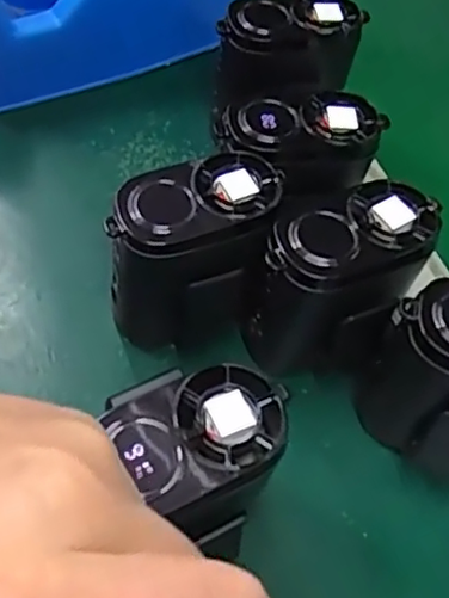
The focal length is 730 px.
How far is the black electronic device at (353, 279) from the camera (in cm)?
30.2
